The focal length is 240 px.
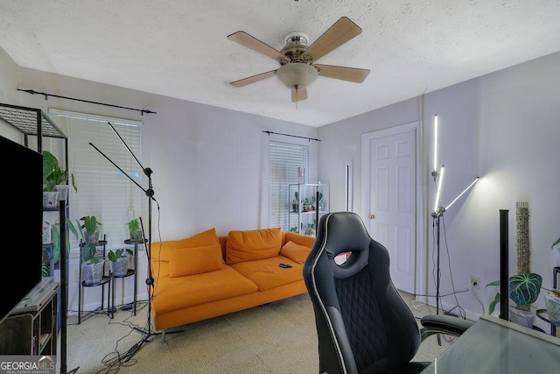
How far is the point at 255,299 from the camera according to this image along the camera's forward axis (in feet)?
8.39

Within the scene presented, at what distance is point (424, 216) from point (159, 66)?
338 cm

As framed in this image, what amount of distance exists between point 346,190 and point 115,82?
3416 millimetres

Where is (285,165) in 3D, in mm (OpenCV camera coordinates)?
(98, -376, 4207)

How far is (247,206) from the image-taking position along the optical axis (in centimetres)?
375

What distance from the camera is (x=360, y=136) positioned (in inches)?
149

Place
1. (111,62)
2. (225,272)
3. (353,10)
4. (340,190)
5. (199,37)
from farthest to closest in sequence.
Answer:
(340,190) → (225,272) → (111,62) → (199,37) → (353,10)

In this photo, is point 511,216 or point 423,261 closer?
point 511,216

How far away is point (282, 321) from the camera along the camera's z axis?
2.54 metres

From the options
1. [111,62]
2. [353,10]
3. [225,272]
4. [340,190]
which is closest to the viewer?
[353,10]

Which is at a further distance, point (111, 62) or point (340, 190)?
point (340, 190)

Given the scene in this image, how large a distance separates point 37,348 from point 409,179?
3.70m

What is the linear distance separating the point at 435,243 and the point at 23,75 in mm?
4723

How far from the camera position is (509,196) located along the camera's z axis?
2.36 m

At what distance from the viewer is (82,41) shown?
1.97 m

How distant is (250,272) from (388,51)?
2592 millimetres

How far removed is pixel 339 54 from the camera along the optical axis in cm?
212

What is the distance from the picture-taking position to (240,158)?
12.1 feet

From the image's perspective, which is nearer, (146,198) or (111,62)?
(111,62)

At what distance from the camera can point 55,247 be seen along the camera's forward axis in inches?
81.5

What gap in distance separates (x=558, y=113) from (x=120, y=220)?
4.43m

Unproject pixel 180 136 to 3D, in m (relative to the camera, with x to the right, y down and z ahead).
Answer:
(-1.30, -0.66, 3.20)

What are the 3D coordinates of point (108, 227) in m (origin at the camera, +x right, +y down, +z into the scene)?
(-1.96, 0.46, 2.79)
